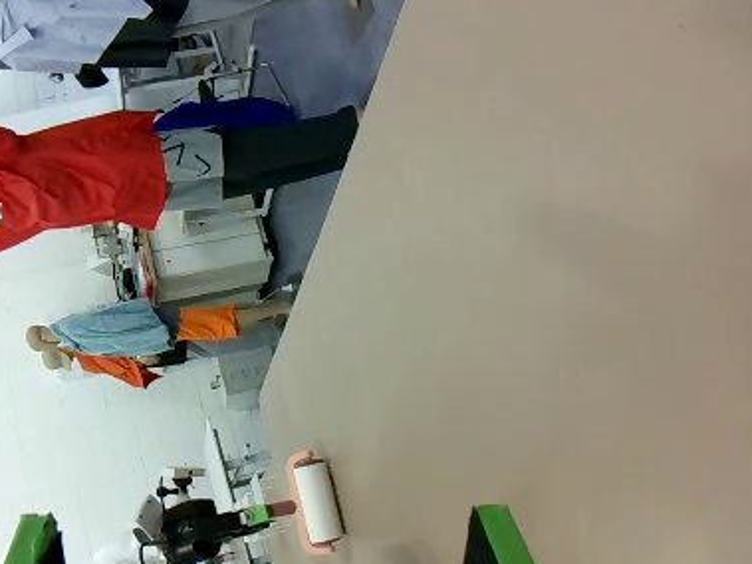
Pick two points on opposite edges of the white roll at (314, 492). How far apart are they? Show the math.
Real size ≈ 10.0 cm
Edges: (308, 465), (327, 540)
Size in the image = √((327 - 308)² + (540 - 465)²) = 77 px
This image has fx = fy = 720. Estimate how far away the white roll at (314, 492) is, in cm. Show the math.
Distance from the camera = focal length · real size / size in the image = 720 · 10.0 / 77 = 93.5 cm
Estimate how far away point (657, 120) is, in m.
0.255
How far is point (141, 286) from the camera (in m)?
4.527
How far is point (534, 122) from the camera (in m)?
0.340
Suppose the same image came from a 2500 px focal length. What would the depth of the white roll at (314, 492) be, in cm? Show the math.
Distance from the camera = focal length · real size / size in the image = 2500 · 10.0 / 77 = 324.7 cm
